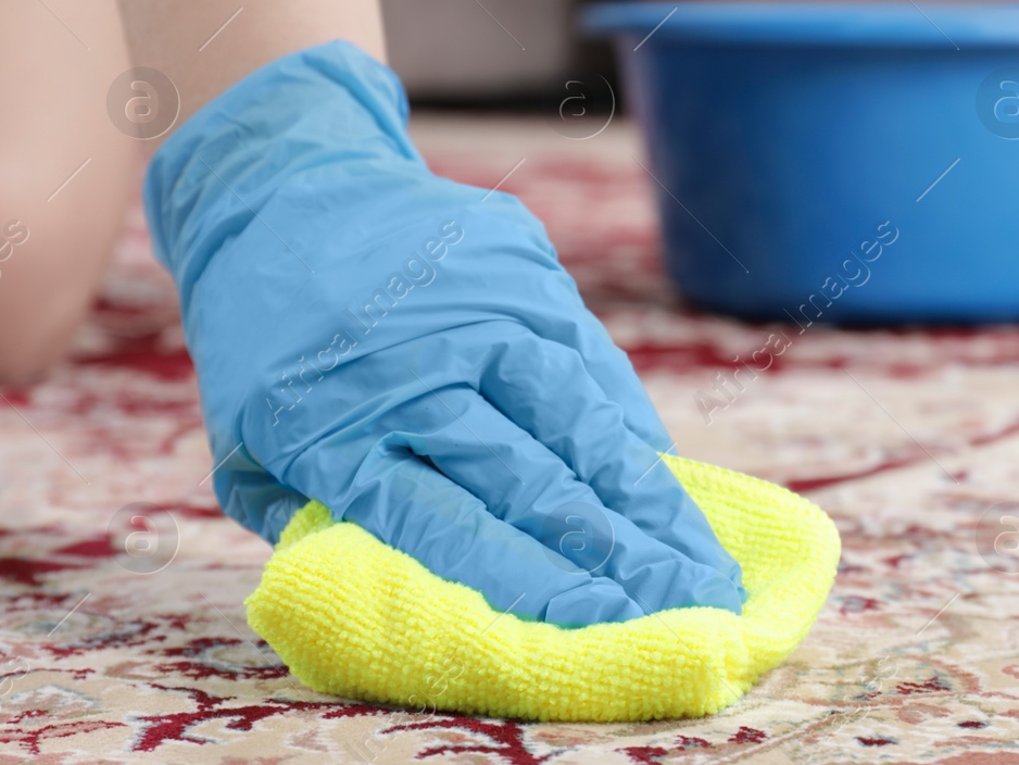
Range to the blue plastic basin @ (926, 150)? approx. 125.2 cm
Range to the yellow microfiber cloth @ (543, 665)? approx. 65.7 cm
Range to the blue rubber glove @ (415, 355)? approx. 69.7 cm
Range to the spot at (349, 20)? approx. 78.4 cm
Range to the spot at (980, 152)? approx. 125.6 cm
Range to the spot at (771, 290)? approx. 129.4 cm
